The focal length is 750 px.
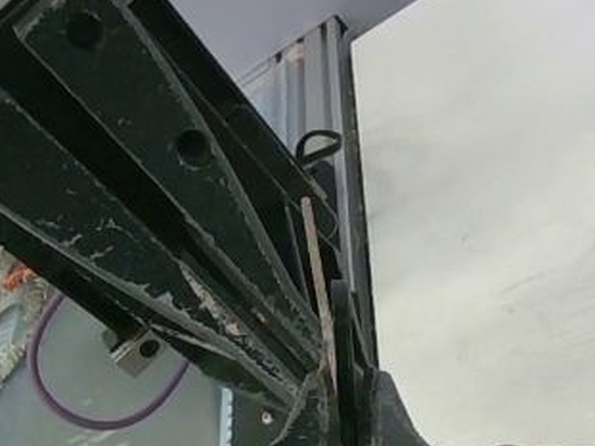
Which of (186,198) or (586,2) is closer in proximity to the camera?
(186,198)

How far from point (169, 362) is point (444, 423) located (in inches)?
11.34

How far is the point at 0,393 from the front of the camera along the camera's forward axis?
811mm

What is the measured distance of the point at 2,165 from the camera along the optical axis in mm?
163

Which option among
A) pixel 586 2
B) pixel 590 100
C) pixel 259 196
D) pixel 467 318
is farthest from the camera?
pixel 586 2

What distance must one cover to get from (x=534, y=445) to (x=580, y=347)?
6.2 centimetres

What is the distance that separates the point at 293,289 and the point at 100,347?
612 mm

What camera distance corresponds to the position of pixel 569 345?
413 mm

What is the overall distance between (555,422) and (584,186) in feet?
0.520

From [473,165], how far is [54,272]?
0.407m

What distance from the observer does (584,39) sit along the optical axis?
543mm

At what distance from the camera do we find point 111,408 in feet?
2.191

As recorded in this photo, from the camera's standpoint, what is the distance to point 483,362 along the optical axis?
0.445 m

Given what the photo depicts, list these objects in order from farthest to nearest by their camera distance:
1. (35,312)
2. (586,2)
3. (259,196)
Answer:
1. (35,312)
2. (586,2)
3. (259,196)

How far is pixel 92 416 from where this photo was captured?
679mm

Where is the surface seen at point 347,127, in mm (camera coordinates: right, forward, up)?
(45, 668, 83)

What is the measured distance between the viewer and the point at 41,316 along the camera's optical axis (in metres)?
0.821

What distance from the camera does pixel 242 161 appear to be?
19.7cm

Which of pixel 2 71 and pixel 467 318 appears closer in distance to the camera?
pixel 2 71

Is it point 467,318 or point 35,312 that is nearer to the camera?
point 467,318

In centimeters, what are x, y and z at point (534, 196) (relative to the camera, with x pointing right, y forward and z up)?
(15.9, 49.2, 1.8)

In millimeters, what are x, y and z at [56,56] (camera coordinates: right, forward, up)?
(-49, 161, 33)

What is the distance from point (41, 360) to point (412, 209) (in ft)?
1.484
